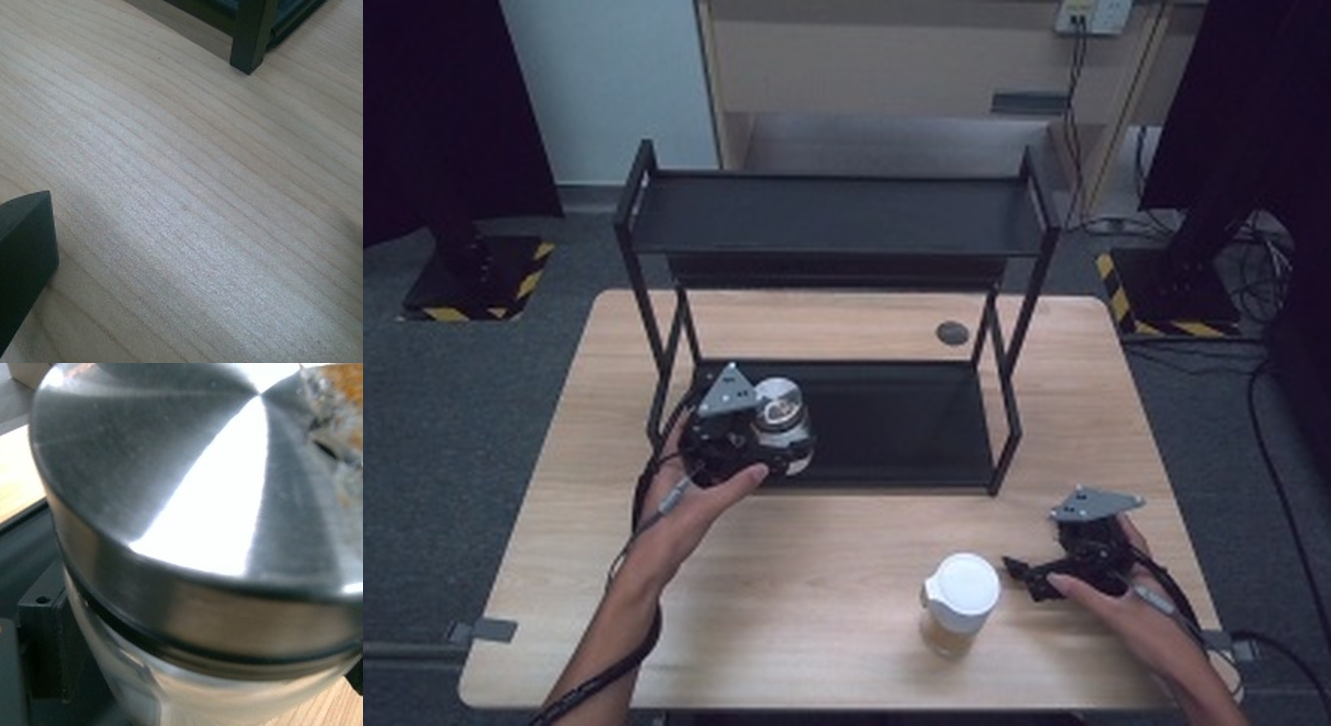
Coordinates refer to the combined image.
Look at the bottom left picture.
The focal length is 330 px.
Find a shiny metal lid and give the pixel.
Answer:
(200, 477)

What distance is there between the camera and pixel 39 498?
1.150 ft

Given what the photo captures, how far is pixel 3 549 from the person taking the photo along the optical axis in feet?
0.989

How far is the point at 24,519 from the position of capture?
1.078 ft

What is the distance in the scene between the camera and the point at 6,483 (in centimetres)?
36.2

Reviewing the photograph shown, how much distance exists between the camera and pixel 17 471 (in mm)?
378
